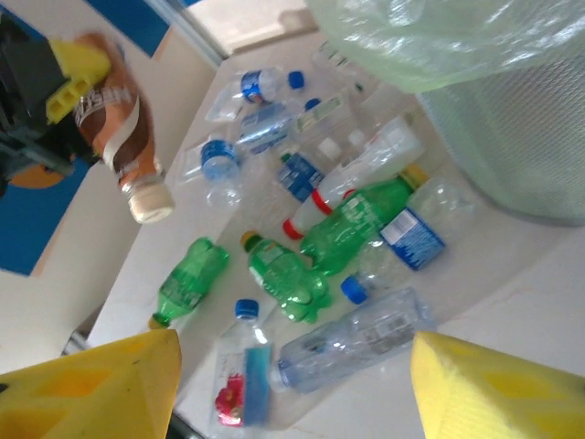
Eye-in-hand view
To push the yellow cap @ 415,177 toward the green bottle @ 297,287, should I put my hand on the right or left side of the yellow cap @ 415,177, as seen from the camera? Right
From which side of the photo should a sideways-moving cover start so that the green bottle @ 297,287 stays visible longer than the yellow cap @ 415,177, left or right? Right
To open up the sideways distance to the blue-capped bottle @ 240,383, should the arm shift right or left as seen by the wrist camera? Right
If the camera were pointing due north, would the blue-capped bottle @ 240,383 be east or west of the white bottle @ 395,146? West
